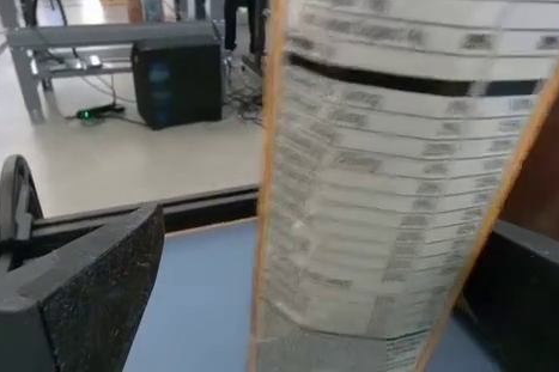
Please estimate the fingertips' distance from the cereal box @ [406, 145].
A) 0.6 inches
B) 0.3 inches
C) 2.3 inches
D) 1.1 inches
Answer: C)
